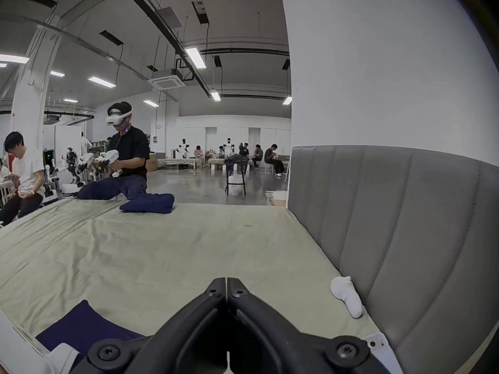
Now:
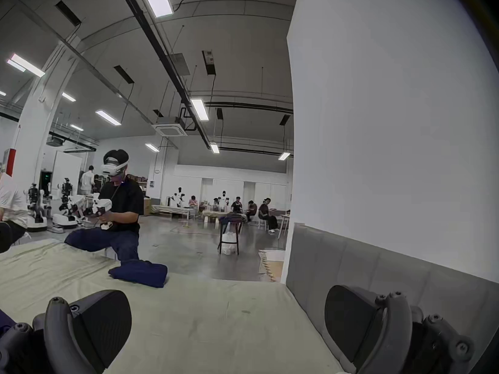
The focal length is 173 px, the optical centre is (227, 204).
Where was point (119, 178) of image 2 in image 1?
[124, 127]
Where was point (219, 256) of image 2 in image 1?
[226, 197]
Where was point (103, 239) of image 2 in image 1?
[113, 187]
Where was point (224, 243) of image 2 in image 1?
[231, 185]
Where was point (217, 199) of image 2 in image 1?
[222, 147]
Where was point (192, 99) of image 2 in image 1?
[186, 49]
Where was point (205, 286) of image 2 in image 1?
[210, 209]
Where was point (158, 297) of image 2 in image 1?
[165, 220]
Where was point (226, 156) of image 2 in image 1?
[228, 103]
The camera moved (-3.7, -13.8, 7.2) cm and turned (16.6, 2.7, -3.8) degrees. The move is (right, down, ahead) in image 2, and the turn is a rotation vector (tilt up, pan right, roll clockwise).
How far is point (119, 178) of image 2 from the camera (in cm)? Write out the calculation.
Match in image 1: (124, 127)
Lens distortion: too large to triangulate
Estimated depth ≈ 125.9 cm
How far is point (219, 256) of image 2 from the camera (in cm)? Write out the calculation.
Match in image 1: (226, 197)
Lens distortion: small
Corrected for the turn = (226, 197) rotated by (-16.6, -2.7, 3.8) degrees = (216, 248)
Parallax in y = 248 − 256 = -8 px, too small to triangulate
Estimated depth ≈ 302.7 cm
